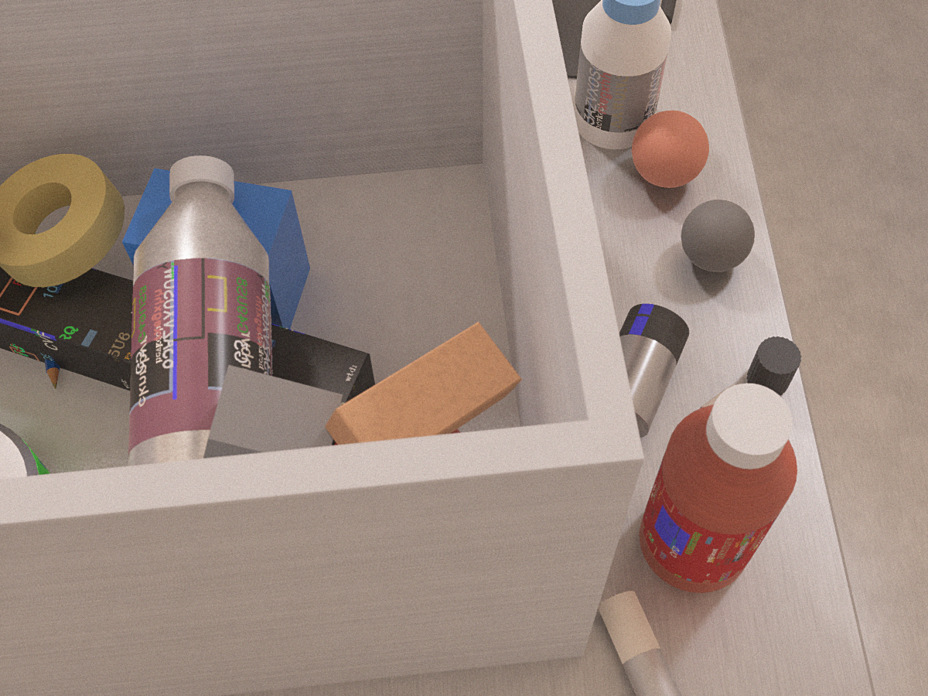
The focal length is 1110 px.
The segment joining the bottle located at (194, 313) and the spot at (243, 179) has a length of 18.5 cm.
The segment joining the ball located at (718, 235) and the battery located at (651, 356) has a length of 8.1 cm.
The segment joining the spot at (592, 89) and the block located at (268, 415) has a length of 29.8 cm.
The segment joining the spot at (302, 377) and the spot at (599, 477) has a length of 24.0 cm.
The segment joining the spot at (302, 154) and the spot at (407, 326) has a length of 11.8 cm.
